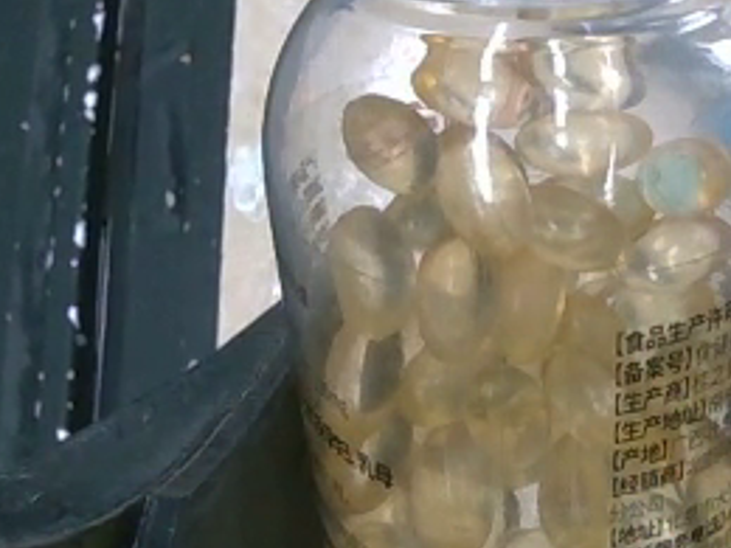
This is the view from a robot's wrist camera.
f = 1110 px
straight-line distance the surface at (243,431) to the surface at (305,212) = 20 mm
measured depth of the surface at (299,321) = 103 mm
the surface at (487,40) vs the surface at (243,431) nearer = The surface at (487,40)
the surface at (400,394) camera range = 95 mm
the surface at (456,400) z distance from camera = 92 mm
